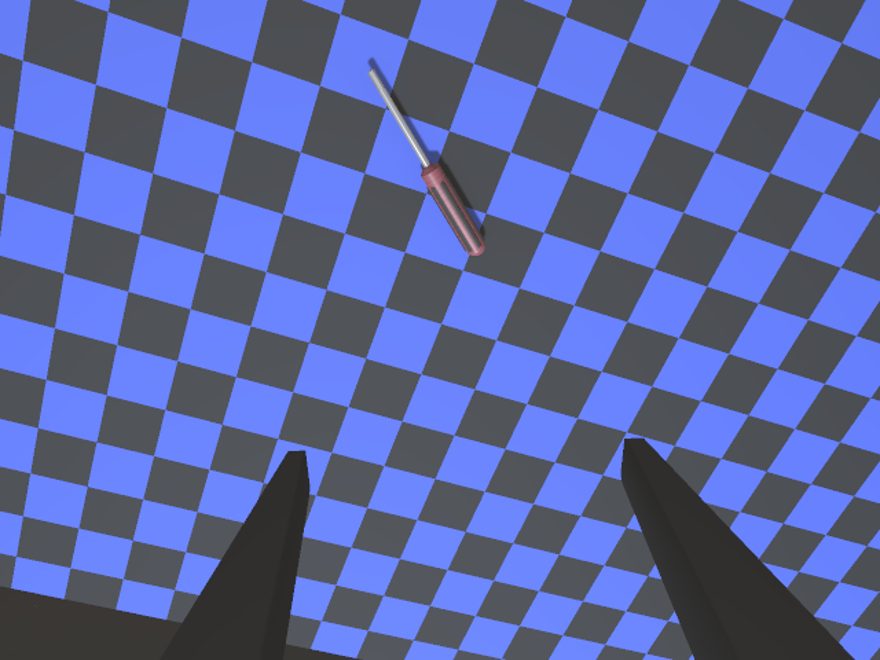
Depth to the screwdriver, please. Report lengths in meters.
0.372 m
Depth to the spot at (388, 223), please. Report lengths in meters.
0.391 m
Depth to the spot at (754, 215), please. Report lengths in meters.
0.399 m
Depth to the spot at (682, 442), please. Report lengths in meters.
0.461 m
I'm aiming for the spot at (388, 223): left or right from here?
left
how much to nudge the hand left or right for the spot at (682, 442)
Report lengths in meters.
right: 0.164 m
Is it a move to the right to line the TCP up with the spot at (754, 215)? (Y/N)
Y
